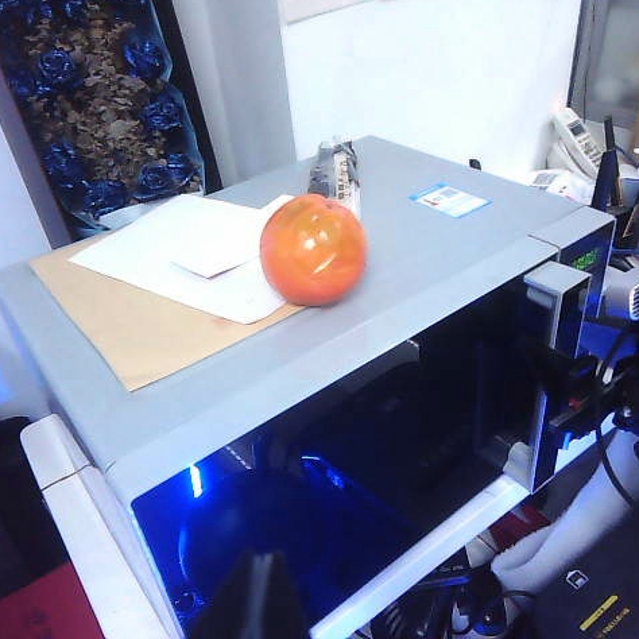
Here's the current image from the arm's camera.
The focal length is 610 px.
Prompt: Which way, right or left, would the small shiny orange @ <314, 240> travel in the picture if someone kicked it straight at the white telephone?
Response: Right

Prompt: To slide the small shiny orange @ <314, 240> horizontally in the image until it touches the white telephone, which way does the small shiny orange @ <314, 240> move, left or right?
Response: Right

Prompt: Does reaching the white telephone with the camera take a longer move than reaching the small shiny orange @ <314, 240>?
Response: Yes

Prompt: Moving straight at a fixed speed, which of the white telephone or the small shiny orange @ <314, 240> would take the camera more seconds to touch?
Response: The white telephone

